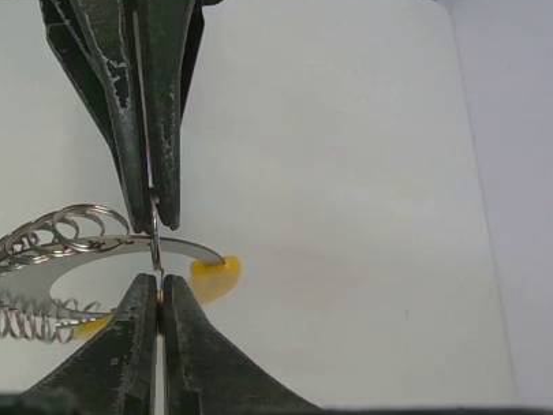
- Find out if the spot at pixel (370, 74) is farther than 1 m from the camera
- Nope
- Camera distance of the spot at pixel (385, 326)?
- 0.597 m
- Work out how far the spot at pixel (552, 384) is from the camera's viewpoint.
- 0.687 m
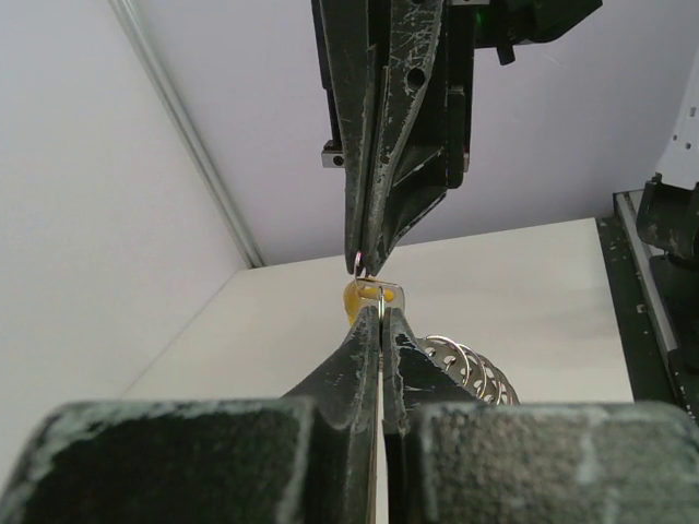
- Find out if the spot at pixel (119, 155) is farther than 0.4 m from the camera
- Yep
- Camera distance of the spot at pixel (294, 20)?
- 0.770 m
- Work out how far the spot at pixel (453, 45) is from the camera's viewpoint.
- 0.210 m
